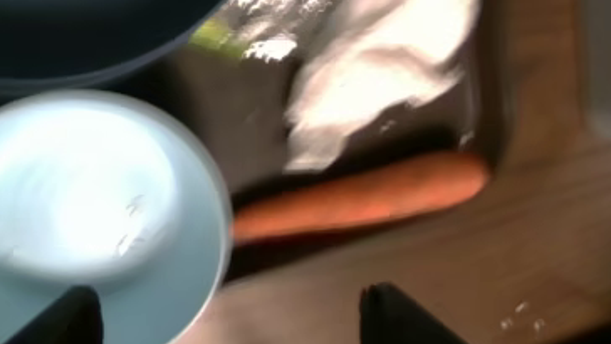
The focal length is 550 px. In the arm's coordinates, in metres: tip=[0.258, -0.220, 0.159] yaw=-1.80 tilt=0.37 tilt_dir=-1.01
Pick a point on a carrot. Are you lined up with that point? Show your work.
Carrot: pixel (427, 183)
Where the gripper would land: (139, 129)
Error right in the image ≈ 0.138 m
Error up in the image ≈ -0.032 m
Image right, in the arm's axes = (cos(yaw), sin(yaw)) = (cos(-1.80), sin(-1.80)) = (-0.227, -0.974)
Image up, in the arm's axes = (-sin(yaw), cos(yaw)) = (0.974, -0.227)
Move = error right × image right + error up × image up = 0.138 × (-0.227, -0.974) + (-0.032) × (0.974, -0.227) = (-0.062, -0.127) m
Target = tip + move = (0.258, -0.220) + (-0.062, -0.127) = (0.196, -0.347) m
Distance to move = √((-0.062)² + (-0.127)²) = 0.141 m
Lined up (within 0.02 m)? 0.141 ≥ 0.02, so no
